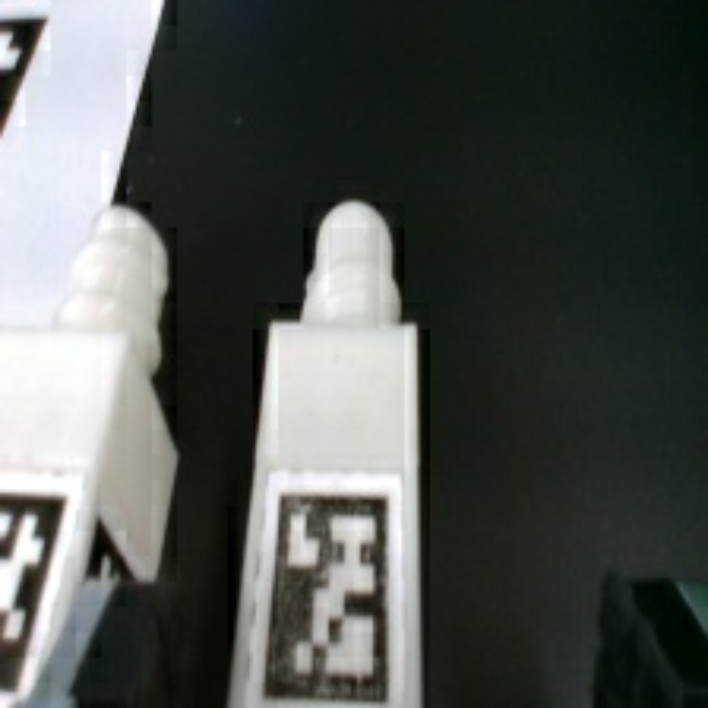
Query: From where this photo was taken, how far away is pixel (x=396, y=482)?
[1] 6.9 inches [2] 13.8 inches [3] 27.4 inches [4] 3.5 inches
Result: [4]
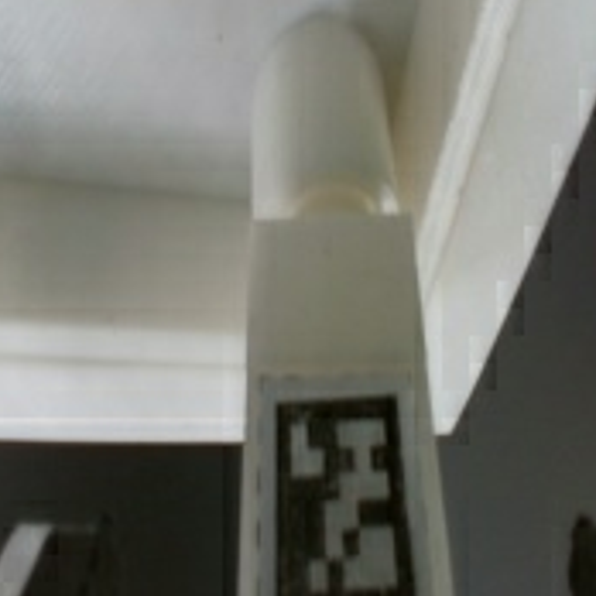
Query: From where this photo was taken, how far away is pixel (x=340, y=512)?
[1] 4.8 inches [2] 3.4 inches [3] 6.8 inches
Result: [2]
